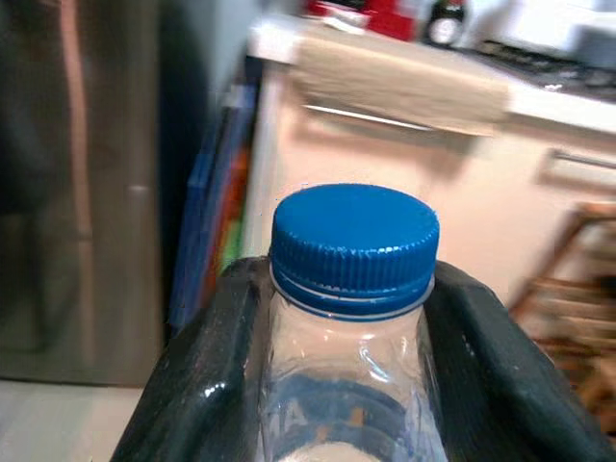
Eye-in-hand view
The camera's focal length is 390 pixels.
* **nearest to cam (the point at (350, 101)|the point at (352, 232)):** the point at (352, 232)
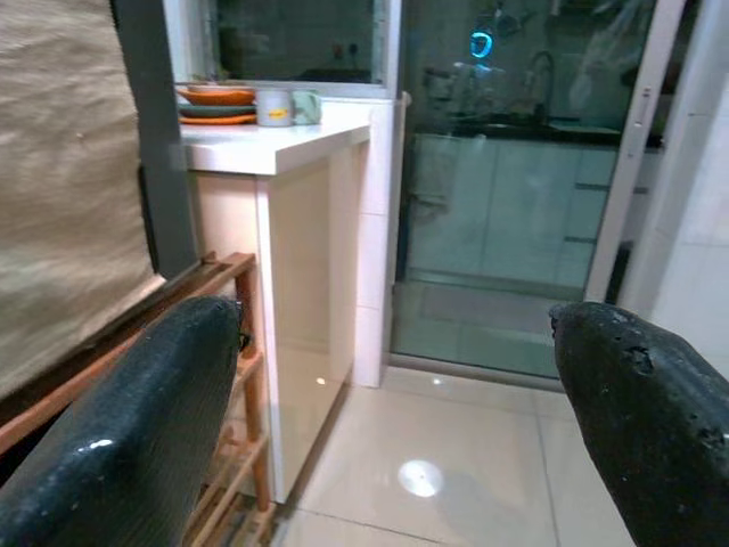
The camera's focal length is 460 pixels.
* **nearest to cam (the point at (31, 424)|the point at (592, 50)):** the point at (31, 424)
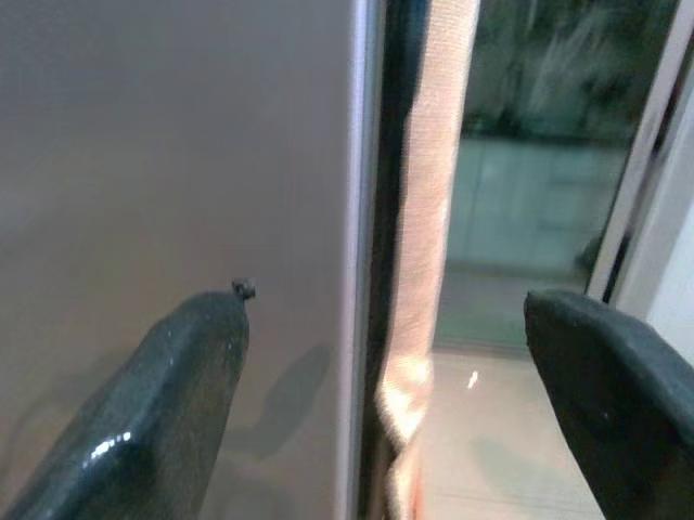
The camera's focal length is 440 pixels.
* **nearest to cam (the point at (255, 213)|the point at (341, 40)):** the point at (341, 40)
